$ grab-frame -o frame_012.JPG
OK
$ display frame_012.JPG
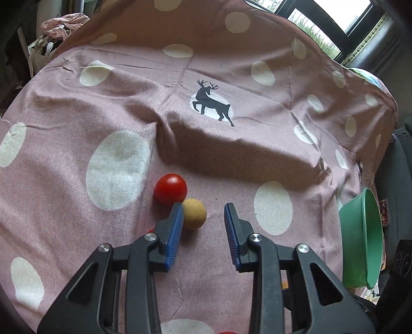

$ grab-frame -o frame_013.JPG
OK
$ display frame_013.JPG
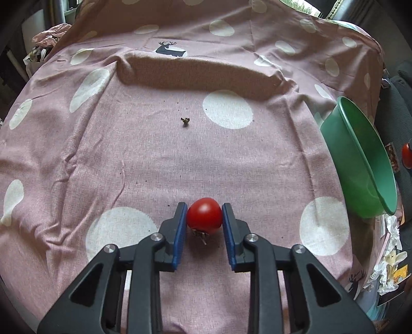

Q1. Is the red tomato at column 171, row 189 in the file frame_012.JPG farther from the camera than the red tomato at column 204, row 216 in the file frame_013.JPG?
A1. yes

